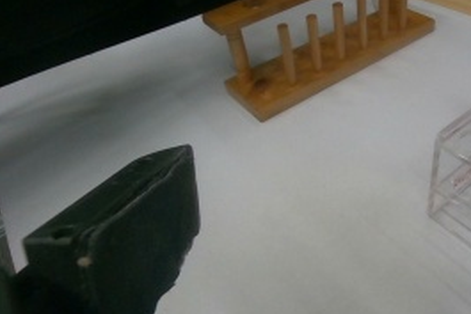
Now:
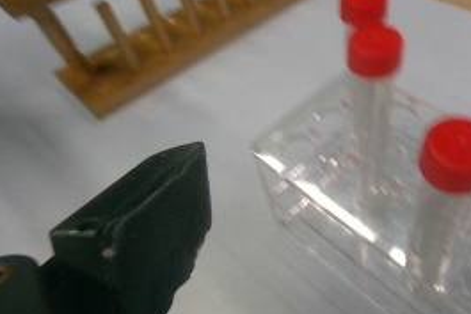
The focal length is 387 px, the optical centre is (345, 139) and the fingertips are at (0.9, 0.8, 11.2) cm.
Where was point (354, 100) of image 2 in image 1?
out of view
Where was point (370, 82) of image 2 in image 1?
out of view
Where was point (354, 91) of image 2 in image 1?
out of view
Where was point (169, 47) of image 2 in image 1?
[319, 66]
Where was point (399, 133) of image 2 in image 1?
out of view
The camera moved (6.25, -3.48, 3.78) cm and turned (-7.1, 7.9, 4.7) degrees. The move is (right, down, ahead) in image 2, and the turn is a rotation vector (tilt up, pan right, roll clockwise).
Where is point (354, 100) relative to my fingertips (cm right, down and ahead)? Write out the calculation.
In image 1: out of view, so can't triangulate
Depth ~ 15.8 cm
Right of the camera = (x - centre x) * depth / focal length = (354 - 345) * 15.8 / 387 = 0.4 cm
Down from the camera = (y - centre y) * depth / focal length = (100 - 139) * 15.8 / 387 = -1.6 cm
From the fingertips = (right, down, depth) - fingertips = (0.4, -1.6, 15.8) - (0.9, 0.8, 11.2) = (-0.5, -2.4, 4.6) cm
Between the fingers? no
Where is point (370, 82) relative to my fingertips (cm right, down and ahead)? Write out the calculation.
In image 1: out of view, so can't triangulate
Depth ~ 14.3 cm
Right of the camera = (x - centre x) * depth / focal length = (370 - 345) * 14.3 / 387 = 0.9 cm
Down from the camera = (y - centre y) * depth / focal length = (82 - 139) * 14.3 / 387 = -2.1 cm
From the fingertips = (right, down, depth) - fingertips = (0.9, -2.1, 14.3) - (0.9, 0.8, 11.2) = (0.0, -2.9, 3.1) cm
Between the fingers? no
